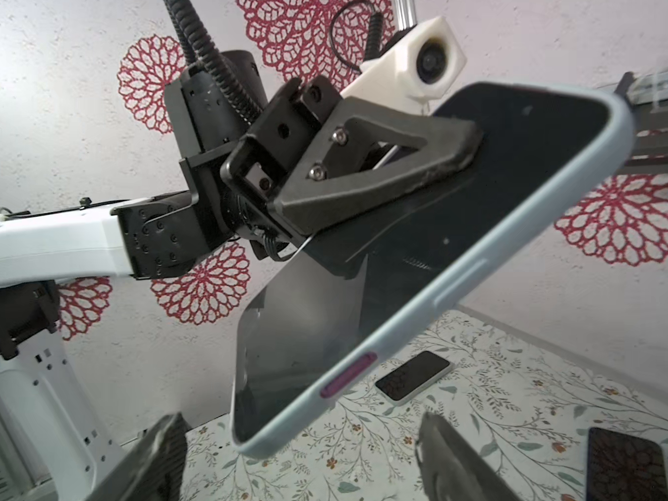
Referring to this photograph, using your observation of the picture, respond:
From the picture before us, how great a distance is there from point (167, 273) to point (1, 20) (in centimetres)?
63.5

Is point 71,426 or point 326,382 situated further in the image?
point 71,426

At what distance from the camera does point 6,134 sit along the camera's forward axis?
0.532 m

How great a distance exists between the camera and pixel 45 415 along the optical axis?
329 millimetres

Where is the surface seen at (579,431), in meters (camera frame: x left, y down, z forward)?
(-0.346, 0.241, 0.511)

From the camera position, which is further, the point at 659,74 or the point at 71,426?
the point at 659,74

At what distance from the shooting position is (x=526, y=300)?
29.47 inches

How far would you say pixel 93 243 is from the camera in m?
0.249

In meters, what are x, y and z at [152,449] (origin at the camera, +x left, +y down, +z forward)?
(0.042, 0.043, 0.074)

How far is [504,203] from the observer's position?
0.302ft

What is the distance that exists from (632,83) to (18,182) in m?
0.955

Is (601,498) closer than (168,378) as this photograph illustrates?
Yes

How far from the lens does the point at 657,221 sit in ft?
1.691

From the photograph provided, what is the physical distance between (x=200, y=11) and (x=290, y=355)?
29.12 inches

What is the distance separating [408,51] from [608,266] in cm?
58.8

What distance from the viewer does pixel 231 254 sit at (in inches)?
28.45

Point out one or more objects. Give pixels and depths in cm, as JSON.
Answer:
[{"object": "pale blue phone case", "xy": [463, 278], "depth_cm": 9.2}]

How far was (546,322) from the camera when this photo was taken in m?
0.718
